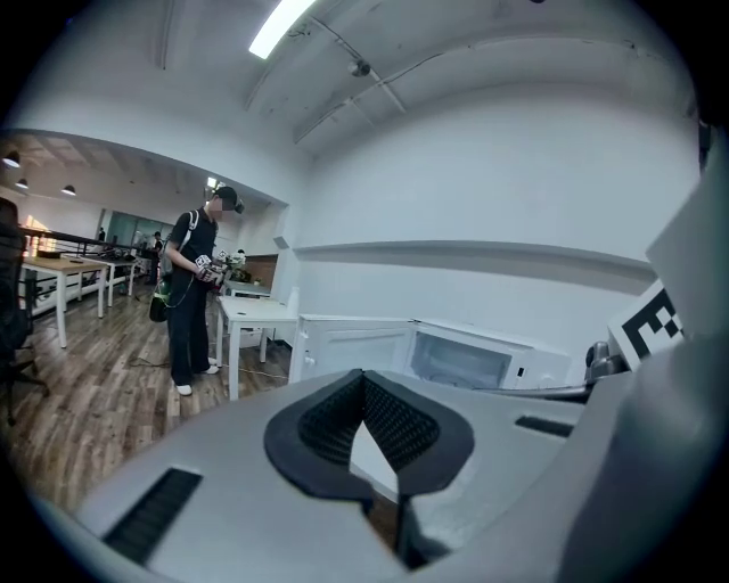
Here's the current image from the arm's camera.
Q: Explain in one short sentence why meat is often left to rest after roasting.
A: Resting lets the juices settle back through the meat, so less is lost when it is cut.
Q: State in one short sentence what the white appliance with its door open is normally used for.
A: It is a microwave, normally used for heating food and drinks.
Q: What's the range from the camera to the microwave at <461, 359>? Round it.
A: 0.6 m
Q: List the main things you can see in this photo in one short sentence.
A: There is a gripper with black textured fingers, an open white microwave, a person in dark clothes, tables, an office chair and a wooden floor.
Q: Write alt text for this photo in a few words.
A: Gripper's view of a bright open workspace
